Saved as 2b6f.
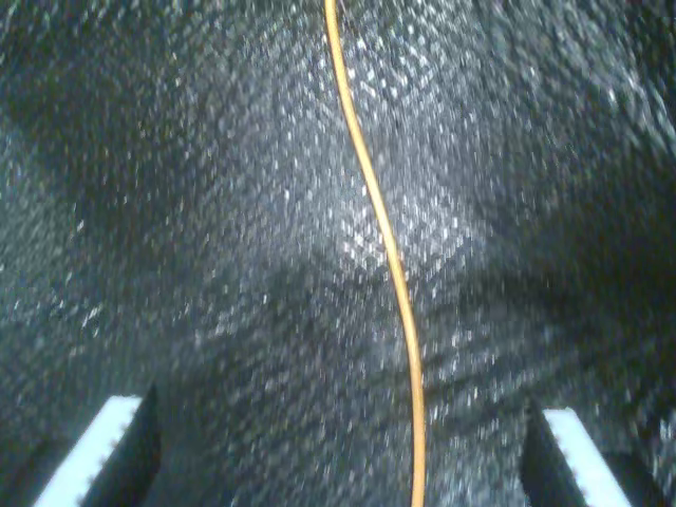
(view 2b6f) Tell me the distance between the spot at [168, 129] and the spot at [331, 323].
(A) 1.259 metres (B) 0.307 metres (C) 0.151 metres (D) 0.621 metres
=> (C) 0.151 metres
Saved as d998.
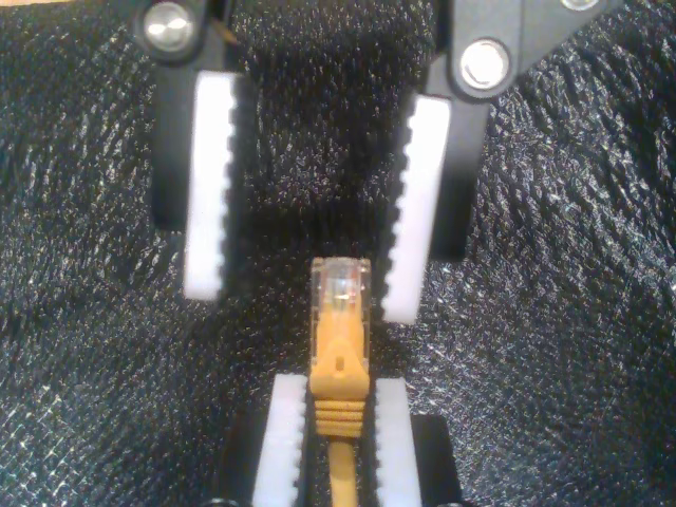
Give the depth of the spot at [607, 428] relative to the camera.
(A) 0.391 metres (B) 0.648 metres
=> (A) 0.391 metres
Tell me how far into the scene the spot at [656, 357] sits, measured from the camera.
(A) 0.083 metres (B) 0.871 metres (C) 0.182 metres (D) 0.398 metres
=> (D) 0.398 metres
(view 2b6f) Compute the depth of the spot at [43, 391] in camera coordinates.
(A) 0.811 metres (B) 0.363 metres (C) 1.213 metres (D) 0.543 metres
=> (B) 0.363 metres
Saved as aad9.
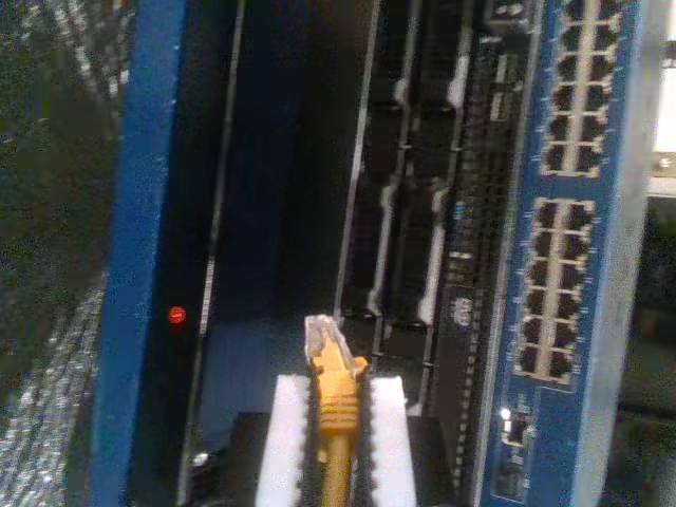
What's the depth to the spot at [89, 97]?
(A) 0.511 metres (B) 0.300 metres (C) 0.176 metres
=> (B) 0.300 metres
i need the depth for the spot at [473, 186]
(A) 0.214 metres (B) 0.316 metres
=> (B) 0.316 metres
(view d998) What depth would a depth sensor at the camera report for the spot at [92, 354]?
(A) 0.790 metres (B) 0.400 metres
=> (B) 0.400 metres
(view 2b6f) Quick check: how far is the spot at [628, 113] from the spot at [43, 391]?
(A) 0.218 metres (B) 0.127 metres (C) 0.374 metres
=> (C) 0.374 metres
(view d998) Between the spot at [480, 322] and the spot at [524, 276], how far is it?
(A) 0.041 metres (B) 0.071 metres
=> (A) 0.041 metres
